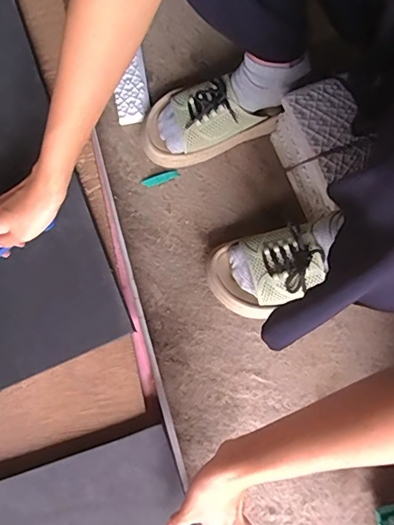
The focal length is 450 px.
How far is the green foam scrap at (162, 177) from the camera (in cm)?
62.5
